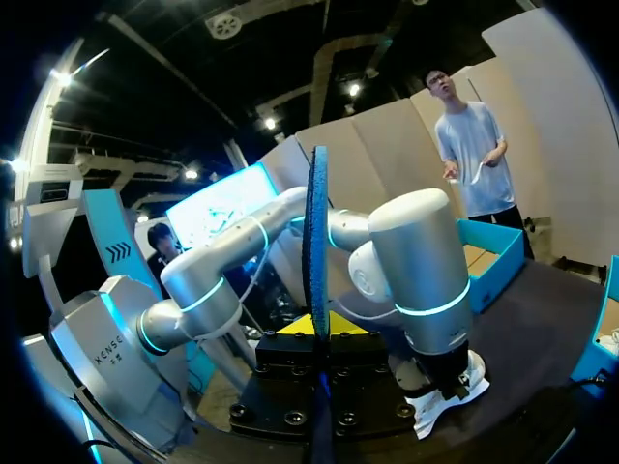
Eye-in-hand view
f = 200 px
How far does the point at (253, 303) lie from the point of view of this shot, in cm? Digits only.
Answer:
220.8
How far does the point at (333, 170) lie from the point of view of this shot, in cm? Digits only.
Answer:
187.2
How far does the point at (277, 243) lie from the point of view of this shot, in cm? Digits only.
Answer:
210.4
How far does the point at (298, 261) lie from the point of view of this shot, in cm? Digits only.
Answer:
211.8
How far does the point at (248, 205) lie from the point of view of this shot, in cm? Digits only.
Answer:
180.6
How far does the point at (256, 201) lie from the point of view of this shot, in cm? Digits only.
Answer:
185.0
